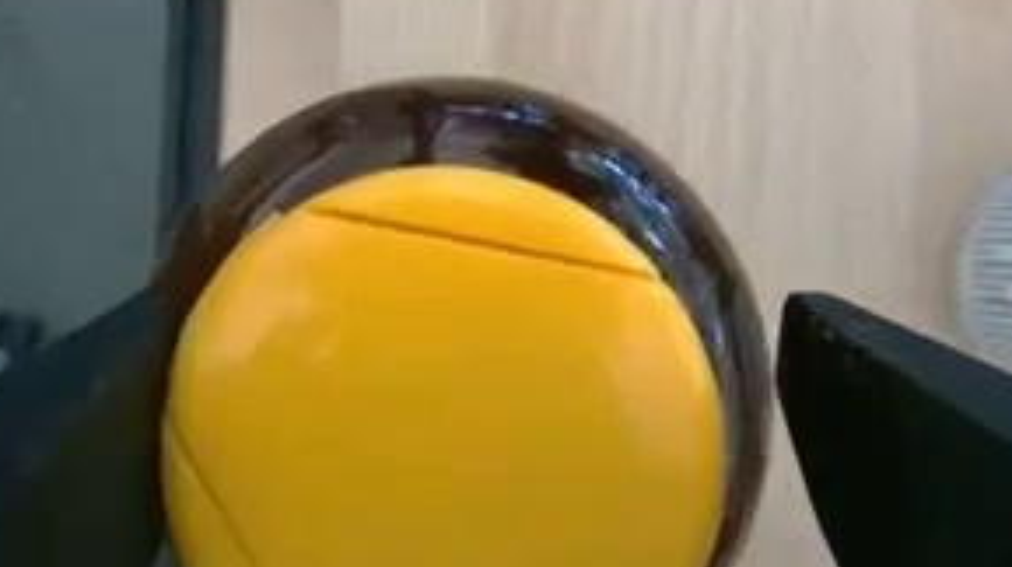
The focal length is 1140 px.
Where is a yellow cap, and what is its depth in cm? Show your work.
Position in the image: (446, 414)
Edges: (166, 453), (723, 453)
Span in pixels = 723 - 166 = 557 px
True span ≈ 4.3 cm
Distance = focal length * true span / span in pixels = 1140 * 4.3 / 557 = 8.8 cm
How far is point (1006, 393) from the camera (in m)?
0.082
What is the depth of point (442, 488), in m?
0.085
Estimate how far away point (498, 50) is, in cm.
22.7
